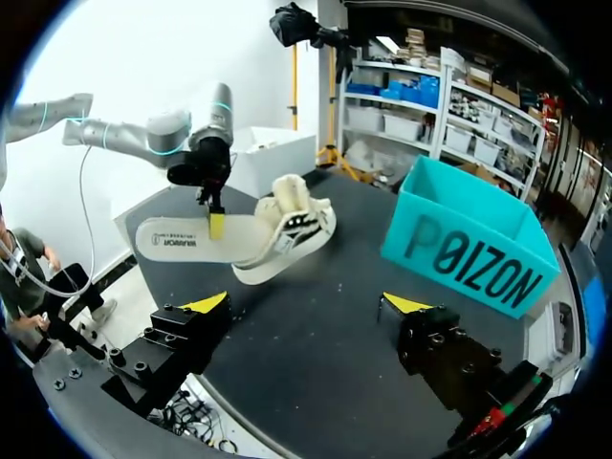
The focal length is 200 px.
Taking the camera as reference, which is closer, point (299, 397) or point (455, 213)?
point (299, 397)

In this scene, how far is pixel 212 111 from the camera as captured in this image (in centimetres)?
32.7

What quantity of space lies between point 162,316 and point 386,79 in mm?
2780

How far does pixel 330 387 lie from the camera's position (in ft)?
0.682

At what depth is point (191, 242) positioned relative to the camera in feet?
0.880

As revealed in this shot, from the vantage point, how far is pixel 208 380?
20.4cm

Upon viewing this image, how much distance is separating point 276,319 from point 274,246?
0.406 ft

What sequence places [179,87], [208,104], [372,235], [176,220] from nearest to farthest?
[176,220]
[208,104]
[372,235]
[179,87]

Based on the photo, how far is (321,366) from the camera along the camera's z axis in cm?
23.4

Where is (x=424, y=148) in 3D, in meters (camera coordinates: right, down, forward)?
(1.255, -0.842, 1.801)

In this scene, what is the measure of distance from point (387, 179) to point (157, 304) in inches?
72.32

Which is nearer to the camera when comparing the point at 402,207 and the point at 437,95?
the point at 402,207

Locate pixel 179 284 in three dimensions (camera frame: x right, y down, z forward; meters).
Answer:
(-0.257, 0.115, 0.336)

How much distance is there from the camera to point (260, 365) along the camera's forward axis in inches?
9.16

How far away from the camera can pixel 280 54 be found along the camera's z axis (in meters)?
1.504

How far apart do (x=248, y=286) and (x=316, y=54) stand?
8.026 ft

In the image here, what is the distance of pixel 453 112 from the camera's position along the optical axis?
1.385 m

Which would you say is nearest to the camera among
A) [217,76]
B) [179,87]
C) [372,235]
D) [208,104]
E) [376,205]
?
[208,104]

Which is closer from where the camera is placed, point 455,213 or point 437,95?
point 455,213

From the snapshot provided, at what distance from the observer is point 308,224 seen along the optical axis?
38.5 cm

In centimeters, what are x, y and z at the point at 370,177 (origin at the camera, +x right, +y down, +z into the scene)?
(72.8, -57.3, 221.3)

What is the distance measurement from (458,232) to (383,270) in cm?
16.3

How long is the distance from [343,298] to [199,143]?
1.242 feet
